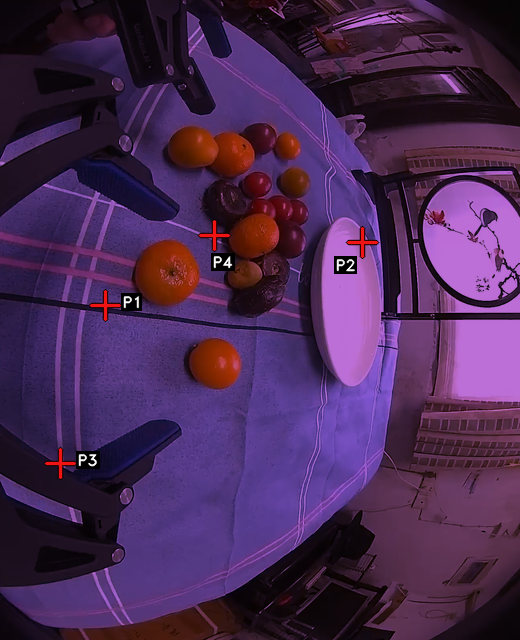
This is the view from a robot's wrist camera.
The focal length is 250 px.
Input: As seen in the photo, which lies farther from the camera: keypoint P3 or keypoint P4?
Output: keypoint P4
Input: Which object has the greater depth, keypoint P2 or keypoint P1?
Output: keypoint P2
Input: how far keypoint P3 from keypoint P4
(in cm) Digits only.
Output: 21.4
